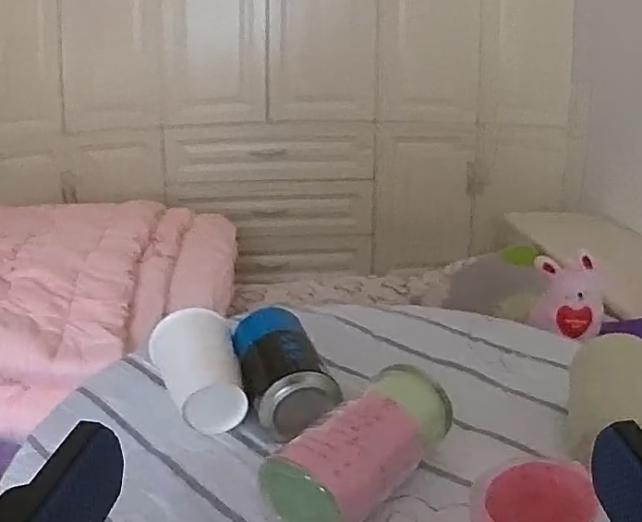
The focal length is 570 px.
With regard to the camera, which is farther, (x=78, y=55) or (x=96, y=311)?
(x=78, y=55)

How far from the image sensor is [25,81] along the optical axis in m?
1.919

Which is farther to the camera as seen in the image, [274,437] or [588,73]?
[588,73]

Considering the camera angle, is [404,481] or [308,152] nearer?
[404,481]

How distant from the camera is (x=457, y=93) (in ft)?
6.729

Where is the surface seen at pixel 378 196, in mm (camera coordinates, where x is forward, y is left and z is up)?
(2161, -218, 247)

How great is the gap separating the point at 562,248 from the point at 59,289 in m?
1.321

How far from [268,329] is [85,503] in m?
0.366

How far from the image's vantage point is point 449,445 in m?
0.404

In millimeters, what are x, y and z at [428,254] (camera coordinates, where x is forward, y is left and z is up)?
(2247, -427, 26)

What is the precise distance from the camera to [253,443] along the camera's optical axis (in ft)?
1.353

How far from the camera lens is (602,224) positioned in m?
1.777

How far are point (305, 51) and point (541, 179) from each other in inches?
42.06

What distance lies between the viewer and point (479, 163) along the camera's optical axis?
2.144 m

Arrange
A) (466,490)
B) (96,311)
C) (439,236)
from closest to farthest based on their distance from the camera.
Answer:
(466,490), (96,311), (439,236)

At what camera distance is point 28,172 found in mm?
2030

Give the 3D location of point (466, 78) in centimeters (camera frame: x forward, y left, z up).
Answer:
(203.3, -54.8, 69.2)

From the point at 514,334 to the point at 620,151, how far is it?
1516mm

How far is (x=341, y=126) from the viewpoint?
2070 millimetres

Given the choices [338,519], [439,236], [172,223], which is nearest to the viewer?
[338,519]

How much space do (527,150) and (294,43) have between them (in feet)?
3.283

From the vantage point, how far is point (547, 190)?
2.193m

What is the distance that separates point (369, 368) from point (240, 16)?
175.0 cm
